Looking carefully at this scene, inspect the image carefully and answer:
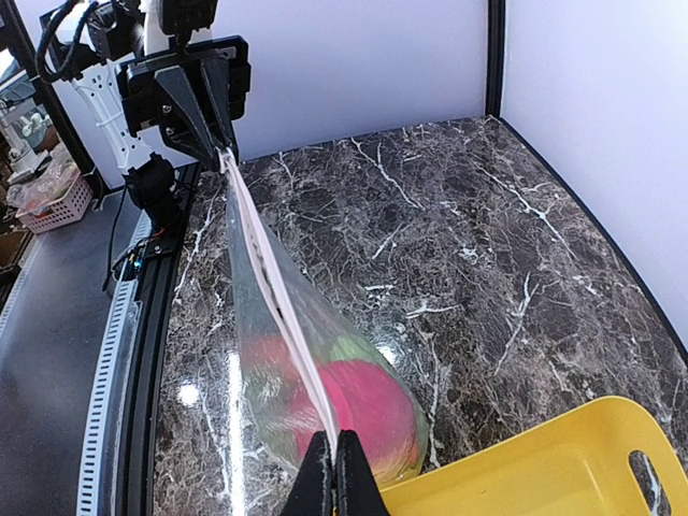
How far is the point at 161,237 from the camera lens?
2.120ft

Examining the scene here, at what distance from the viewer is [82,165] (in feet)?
2.47

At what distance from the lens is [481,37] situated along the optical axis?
68.9cm

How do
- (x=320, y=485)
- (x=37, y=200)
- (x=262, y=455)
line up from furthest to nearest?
(x=37, y=200), (x=262, y=455), (x=320, y=485)

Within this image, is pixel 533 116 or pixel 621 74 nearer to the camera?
pixel 621 74

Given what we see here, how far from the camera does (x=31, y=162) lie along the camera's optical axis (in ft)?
3.42

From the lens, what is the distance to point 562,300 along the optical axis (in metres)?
0.43

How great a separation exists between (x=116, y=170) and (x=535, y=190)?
94.0cm

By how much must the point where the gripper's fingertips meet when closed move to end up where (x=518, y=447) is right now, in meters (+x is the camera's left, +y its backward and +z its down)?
(-0.157, -0.164, 0.108)

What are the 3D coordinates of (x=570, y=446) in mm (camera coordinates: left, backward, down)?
(-248, -297, 197)

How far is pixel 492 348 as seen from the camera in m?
0.41

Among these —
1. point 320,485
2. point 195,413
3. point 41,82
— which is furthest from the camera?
point 41,82

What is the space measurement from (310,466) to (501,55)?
89.6 centimetres

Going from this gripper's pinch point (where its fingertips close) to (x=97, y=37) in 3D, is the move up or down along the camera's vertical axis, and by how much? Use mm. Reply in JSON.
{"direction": "up", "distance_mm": 267}

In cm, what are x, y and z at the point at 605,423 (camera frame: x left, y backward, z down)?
(-25.0, -25.2, 15.1)

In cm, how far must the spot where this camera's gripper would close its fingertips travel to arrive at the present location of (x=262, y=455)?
33.1

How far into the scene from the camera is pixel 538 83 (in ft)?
1.99

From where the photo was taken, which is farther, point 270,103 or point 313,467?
point 270,103

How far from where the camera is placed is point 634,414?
0.730ft

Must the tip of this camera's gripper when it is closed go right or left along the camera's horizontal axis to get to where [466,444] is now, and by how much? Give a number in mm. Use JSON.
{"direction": "right", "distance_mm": 141}

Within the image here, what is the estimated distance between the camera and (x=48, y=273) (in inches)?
25.68

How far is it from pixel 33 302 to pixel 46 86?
1.567 ft

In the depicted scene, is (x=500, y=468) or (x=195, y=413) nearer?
(x=500, y=468)

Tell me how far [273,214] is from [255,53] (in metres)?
0.35

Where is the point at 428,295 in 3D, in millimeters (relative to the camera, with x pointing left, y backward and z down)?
(-126, -480, 48)

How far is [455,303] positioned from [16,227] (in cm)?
145.0

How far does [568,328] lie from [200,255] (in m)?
0.57
